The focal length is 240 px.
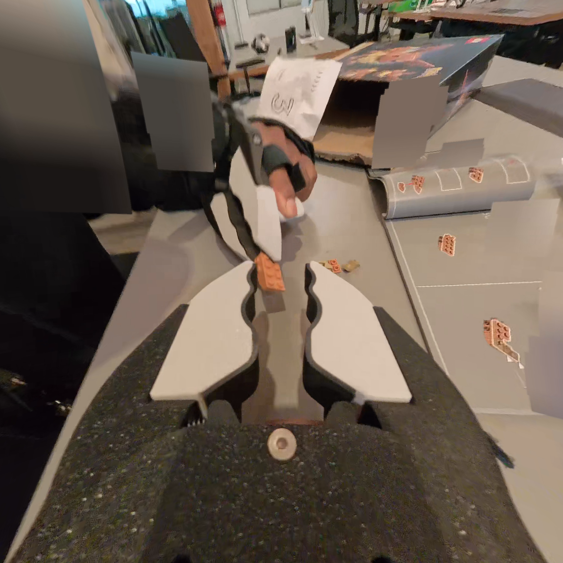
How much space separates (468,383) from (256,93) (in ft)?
6.57

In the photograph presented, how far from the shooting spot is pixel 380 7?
10.156 feet

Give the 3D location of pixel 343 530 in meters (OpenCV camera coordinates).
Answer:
(0.010, 0.041, 0.039)

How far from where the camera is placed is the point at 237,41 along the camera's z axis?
4.39m

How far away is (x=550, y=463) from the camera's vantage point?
4.86 inches

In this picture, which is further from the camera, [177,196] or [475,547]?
[177,196]

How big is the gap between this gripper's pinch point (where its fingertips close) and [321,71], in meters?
0.38

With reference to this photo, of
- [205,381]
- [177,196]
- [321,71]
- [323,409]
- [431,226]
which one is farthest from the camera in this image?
[321,71]

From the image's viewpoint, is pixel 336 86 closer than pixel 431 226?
No

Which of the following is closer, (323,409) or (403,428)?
(403,428)

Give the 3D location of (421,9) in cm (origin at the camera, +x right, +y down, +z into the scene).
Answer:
(141.5, -274.8, 238.7)

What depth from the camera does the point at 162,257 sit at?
28.2 centimetres

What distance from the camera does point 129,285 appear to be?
261 millimetres

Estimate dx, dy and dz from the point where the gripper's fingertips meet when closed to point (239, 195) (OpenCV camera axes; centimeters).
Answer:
(-3.4, -6.0, 4.8)

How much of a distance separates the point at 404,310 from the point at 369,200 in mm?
158

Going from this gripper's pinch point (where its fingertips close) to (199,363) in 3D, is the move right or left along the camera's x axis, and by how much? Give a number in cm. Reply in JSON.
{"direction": "left", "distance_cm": 2.4}

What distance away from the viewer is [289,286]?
0.740 ft

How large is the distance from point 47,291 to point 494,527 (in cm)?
29.0

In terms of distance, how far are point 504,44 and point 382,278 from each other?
2.81 metres

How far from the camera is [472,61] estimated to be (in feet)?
1.13

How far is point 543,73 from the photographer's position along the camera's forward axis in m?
0.46

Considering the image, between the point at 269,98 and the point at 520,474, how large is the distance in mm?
524

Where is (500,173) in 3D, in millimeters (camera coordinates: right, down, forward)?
(205, -102, 221)

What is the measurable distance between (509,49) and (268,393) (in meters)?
2.97

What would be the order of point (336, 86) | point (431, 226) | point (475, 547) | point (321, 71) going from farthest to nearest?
point (336, 86) → point (321, 71) → point (431, 226) → point (475, 547)

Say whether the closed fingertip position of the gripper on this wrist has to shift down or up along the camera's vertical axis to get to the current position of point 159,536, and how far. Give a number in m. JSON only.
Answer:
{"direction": "down", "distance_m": 0.051}

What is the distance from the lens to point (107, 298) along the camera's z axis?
0.26 meters
